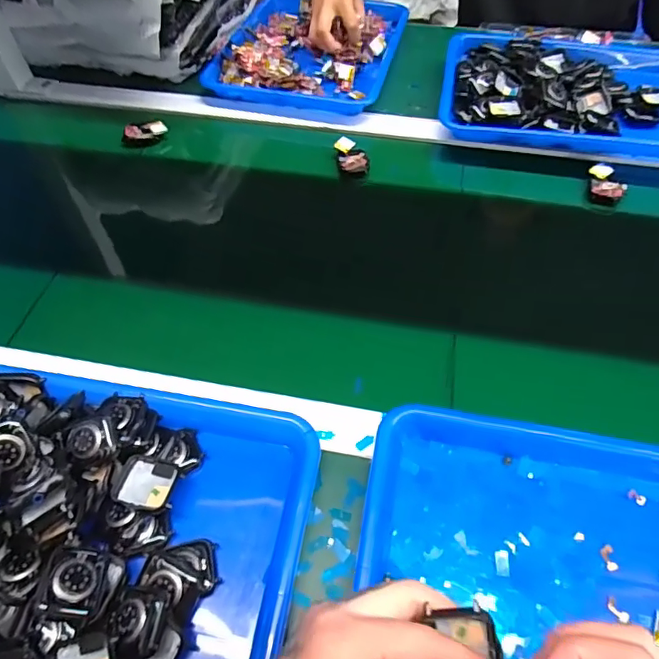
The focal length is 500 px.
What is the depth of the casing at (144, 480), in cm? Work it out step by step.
Endpoints: (119, 473), (170, 493)
Actual size ≈ 3.9 cm
Size in the image = √((170 − 119)² + (493 − 473)²) = 55 px
Depth = focal length × actual size / size in the image = 500 × 3.9 / 55 = 35.5 cm
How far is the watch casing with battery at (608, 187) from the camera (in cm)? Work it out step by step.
Endpoints: (606, 164), (606, 206)
Actual size ≈ 5.0 cm
Size in the image = 206 − 164 = 42 px
Depth = focal length × actual size / size in the image = 500 × 5.0 / 42 = 59.5 cm
